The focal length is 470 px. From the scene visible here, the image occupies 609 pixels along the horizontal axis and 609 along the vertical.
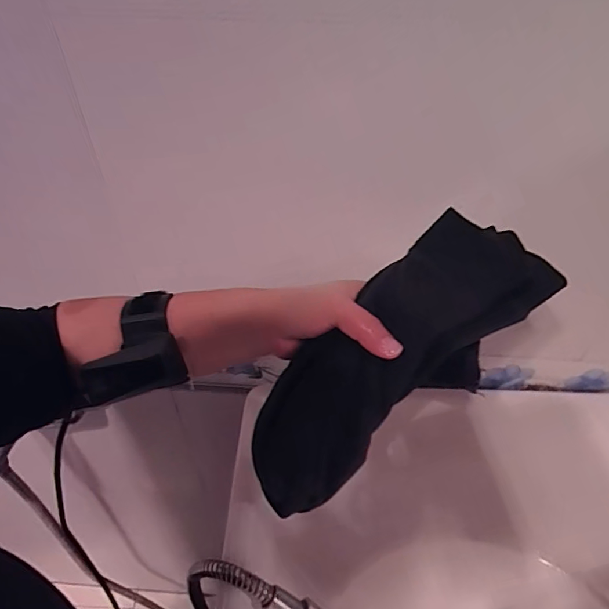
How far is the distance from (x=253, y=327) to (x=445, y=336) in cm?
13.4

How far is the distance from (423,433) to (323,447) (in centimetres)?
21.0

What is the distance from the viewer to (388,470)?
19.28 inches

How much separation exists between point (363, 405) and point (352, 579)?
0.213m

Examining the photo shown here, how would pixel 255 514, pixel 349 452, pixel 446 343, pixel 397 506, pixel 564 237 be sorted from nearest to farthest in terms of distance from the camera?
pixel 446 343 → pixel 349 452 → pixel 564 237 → pixel 255 514 → pixel 397 506

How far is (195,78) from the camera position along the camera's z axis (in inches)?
10.03

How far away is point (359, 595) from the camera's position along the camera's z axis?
0.431 meters

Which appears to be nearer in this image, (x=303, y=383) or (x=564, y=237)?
(x=303, y=383)

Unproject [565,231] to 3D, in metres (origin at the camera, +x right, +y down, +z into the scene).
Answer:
(0.214, -0.059, 0.383)

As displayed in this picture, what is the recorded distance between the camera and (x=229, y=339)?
34.8 cm

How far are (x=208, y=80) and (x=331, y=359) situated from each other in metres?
0.188

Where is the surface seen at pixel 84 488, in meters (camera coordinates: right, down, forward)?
(-0.360, 0.301, 0.763)

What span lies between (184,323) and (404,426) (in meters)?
0.276

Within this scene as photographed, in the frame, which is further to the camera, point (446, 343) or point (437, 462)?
point (437, 462)

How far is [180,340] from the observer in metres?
0.350

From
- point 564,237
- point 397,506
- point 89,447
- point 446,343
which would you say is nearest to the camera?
point 446,343

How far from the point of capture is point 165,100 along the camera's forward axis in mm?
290

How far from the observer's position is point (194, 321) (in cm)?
34.7

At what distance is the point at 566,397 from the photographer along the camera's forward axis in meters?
0.511

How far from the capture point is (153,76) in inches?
10.40

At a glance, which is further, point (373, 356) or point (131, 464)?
point (131, 464)

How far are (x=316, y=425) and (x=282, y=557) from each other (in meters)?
0.172

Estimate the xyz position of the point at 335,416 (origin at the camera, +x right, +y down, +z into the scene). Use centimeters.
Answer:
(2.1, 7.8, 32.2)
